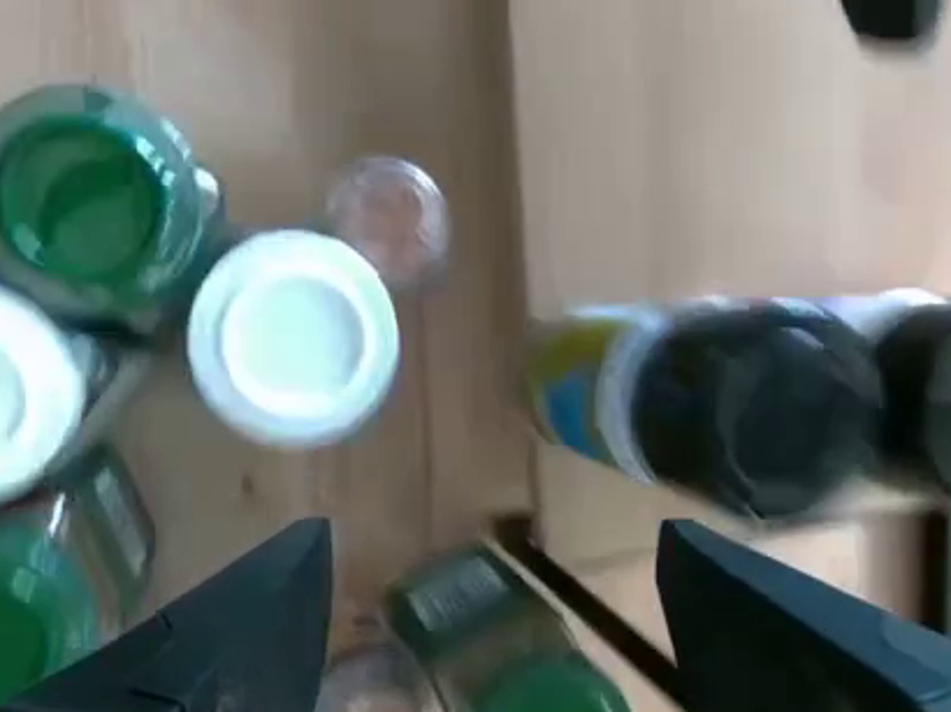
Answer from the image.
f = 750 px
If the camera photo were rotated 180 degrees, which side of the white-capped jar @ (293, 332) would the green-capped spice jar @ (536, 706) appear on: right or left?
(A) right
(B) left
Answer: B
Suppose a straight sweep across the picture passes the white-capped jar @ (293, 332) and then the green-capped spice jar @ (536, 706). Does it end on the right or left side?
(A) right
(B) left
Answer: A
